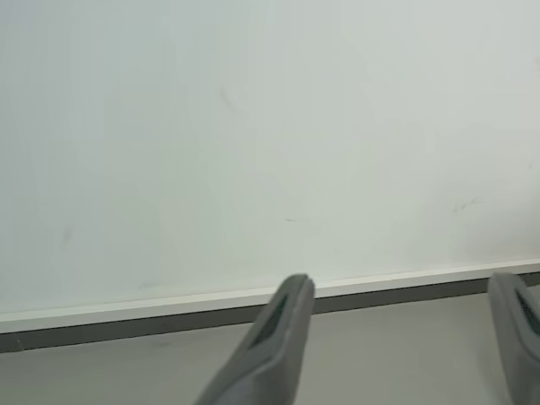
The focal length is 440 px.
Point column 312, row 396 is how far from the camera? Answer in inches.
24.8 inches

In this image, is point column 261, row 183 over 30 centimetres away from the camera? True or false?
True

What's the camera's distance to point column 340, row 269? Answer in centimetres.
72.6 centimetres

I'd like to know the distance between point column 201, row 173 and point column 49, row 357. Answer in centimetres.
36.7 centimetres

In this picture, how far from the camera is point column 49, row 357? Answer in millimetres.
714 millimetres

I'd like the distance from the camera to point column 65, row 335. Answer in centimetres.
71.9 centimetres

